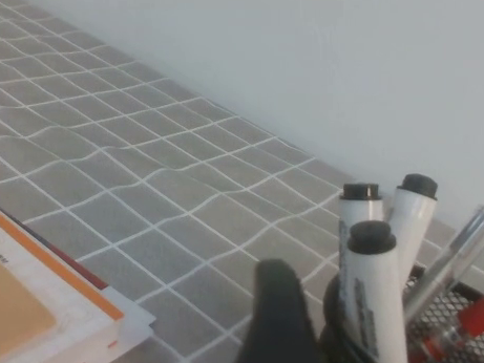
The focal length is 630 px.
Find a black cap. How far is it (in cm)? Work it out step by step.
Position in the image: (372, 237)
Edges: (372, 220), (372, 254)
Apparent span = 254 - 220 = 34 px
True span ~ 1.1 cm
Depth = focal length * true span / apparent span = 630 * 1.1 / 34 = 20.4 cm
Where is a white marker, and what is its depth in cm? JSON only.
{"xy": [414, 206], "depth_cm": 25.4}
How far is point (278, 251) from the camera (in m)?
0.453
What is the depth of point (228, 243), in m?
0.446
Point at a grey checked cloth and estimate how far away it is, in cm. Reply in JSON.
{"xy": [162, 190], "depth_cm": 49.1}
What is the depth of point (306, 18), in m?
0.600
